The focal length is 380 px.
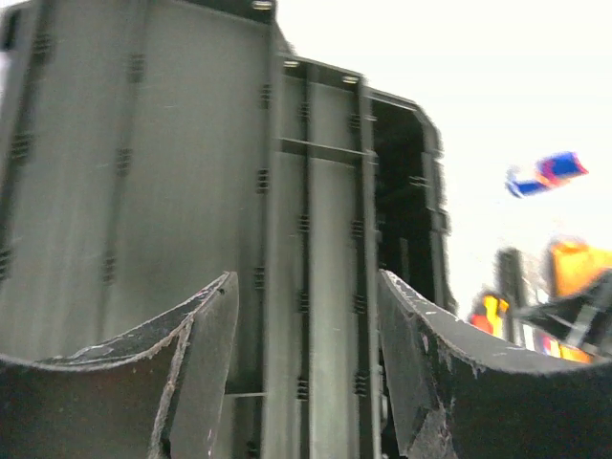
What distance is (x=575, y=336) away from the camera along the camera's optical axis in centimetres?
41.4

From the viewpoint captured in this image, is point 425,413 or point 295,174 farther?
point 295,174

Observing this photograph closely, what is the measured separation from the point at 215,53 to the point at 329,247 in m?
0.186

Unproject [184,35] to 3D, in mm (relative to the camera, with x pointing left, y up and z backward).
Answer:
(96, 146, -279)

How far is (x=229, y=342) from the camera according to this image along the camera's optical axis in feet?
0.431

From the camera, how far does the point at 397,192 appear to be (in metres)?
0.477

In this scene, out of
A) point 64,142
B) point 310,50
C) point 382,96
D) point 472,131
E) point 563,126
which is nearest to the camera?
point 64,142

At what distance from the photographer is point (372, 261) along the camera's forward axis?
33.4 centimetres

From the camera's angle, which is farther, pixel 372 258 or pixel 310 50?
pixel 310 50

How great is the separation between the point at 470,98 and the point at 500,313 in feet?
1.297

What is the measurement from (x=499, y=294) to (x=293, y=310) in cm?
45.5

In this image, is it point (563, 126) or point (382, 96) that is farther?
point (563, 126)

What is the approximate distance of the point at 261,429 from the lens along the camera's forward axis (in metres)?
0.233

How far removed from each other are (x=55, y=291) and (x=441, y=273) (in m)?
0.368

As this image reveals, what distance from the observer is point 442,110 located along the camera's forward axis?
0.659 meters

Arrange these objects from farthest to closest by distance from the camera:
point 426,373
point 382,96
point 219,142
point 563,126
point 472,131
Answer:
point 563,126
point 472,131
point 382,96
point 219,142
point 426,373

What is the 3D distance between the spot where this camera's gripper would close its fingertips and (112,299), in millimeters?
139

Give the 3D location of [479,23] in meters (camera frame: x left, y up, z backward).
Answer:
(-0.269, 0.332, -0.595)

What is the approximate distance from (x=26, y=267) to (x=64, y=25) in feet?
0.531

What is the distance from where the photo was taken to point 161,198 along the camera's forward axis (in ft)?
0.809

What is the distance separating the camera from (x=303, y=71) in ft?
1.183

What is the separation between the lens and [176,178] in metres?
0.254

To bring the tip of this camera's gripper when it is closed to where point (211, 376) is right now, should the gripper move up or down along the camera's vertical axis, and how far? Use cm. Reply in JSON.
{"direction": "down", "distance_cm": 2.2}

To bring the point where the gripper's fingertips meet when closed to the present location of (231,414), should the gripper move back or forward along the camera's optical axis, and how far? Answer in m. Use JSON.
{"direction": "forward", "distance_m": 0.080}

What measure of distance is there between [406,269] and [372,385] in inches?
7.44

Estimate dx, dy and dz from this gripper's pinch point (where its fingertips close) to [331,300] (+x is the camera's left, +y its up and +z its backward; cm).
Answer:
(-1.9, -4.3, -18.3)

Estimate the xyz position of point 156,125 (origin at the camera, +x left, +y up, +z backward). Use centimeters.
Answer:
(10.7, 7.2, -25.6)
